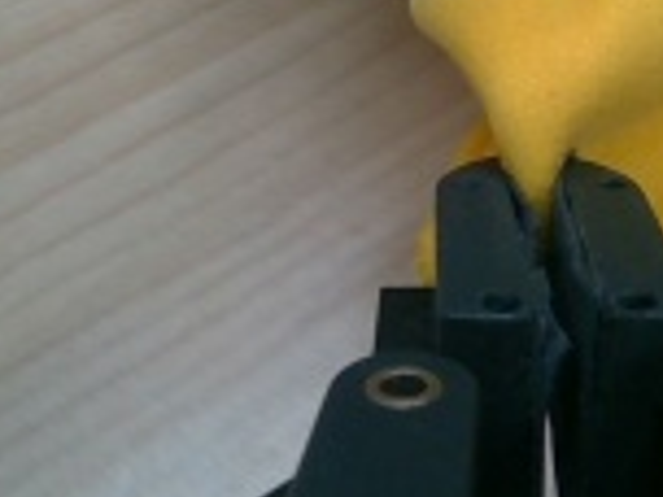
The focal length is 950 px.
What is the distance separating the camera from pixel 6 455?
14.4cm

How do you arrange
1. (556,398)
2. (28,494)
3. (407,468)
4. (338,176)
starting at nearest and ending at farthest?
1. (407,468)
2. (556,398)
3. (28,494)
4. (338,176)

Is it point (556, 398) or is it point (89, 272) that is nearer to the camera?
point (556, 398)

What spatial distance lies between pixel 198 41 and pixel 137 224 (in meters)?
0.039

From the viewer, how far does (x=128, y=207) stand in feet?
0.531

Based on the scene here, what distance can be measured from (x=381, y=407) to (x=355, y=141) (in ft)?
0.332

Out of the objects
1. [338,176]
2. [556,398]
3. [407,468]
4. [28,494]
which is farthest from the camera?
[338,176]

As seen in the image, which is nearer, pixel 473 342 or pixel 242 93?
pixel 473 342

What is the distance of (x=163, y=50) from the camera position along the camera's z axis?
176 millimetres

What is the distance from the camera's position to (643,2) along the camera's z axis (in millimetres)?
106

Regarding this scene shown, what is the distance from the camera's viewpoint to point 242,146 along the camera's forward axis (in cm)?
16.7

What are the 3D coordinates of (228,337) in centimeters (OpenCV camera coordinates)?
(-1.6, 1.4, 15.2)

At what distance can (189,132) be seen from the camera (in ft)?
0.552

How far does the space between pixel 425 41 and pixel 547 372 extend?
0.107m

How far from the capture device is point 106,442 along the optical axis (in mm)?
145

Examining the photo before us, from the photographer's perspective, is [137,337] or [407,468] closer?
[407,468]

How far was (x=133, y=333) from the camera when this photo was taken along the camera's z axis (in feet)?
0.499

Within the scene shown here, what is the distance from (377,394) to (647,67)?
5.9 cm

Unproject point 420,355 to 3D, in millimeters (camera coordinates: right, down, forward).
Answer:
(7, 8, 76)

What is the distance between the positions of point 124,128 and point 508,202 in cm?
8.9

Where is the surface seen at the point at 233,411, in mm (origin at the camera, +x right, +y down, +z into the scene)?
(-14, 24, 147)

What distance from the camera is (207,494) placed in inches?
5.56

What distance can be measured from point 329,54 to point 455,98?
0.025 metres
